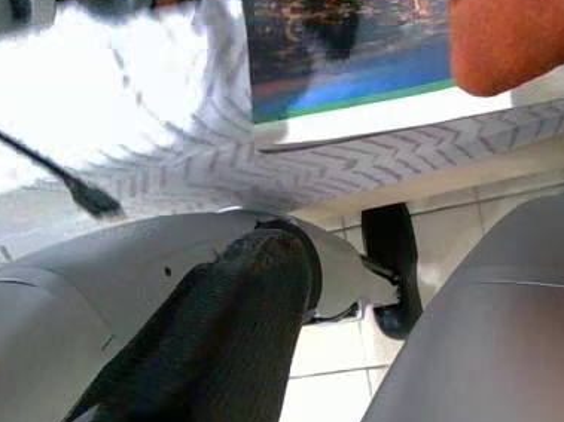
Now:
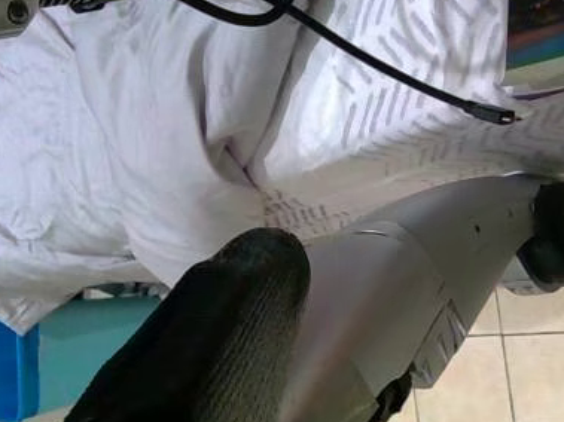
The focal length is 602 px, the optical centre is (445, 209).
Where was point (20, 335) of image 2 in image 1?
out of view
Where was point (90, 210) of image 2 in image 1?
out of view
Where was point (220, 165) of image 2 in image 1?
out of view
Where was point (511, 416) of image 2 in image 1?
out of view
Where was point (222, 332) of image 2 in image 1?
on the gripper
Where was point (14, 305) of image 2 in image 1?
out of view
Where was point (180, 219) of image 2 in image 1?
out of view
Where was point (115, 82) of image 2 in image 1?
out of view
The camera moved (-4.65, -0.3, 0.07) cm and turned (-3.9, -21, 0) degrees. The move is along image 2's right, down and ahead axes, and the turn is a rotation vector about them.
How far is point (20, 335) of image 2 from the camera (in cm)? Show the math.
Same point in image 1: out of view, so can't triangulate
Depth ≈ 101.8 cm
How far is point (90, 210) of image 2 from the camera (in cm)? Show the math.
Same point in image 1: out of view, so can't triangulate
Depth ≈ 70.8 cm
